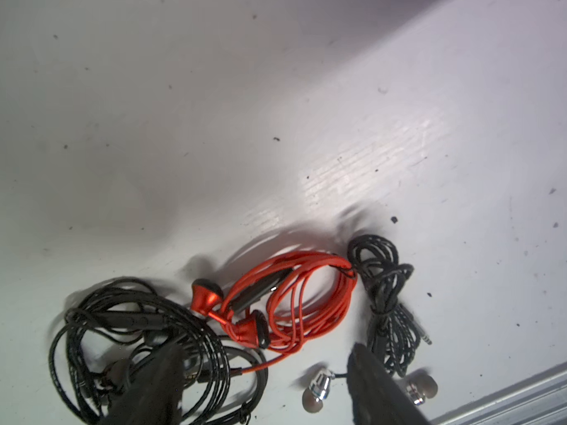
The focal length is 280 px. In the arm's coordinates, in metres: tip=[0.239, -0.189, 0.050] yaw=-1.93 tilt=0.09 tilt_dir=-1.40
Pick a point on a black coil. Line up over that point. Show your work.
Black coil: at (76, 312)
Spot straight below the gripper: (261, 288)
Error right in the picture ~ -0.086 m
Error up in the picture ~ -0.013 m
Picture right, in the arm's axes = (cos(yaw), sin(yaw)) = (cos(-1.93), sin(-1.93)) = (-0.352, -0.936)
Picture up, in the arm's axes = (-sin(yaw), cos(yaw)) = (0.936, -0.352)
Move = error right * picture right + error up * picture up = -0.086 * (-0.352, -0.936) + (-0.013) * (0.936, -0.352) = (0.018, 0.085) m
New position = tip + move = (0.239, -0.189) + (0.018, 0.085) = (0.257, -0.104) m
Length of the move = sqrt(0.018**2 + 0.085**2) = 0.087 m
Lined up before moving (within 0.02 m)? 0.087 >= 0.02, so no
